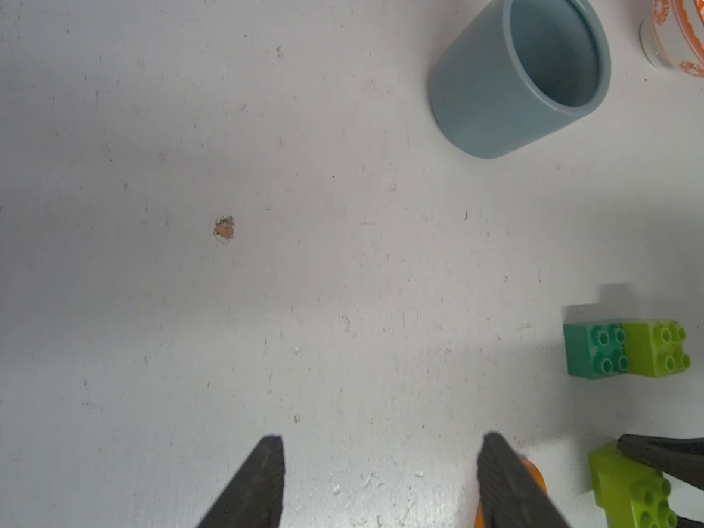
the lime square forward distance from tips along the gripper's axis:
2.9 inches
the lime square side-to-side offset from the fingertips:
6.1 inches to the right
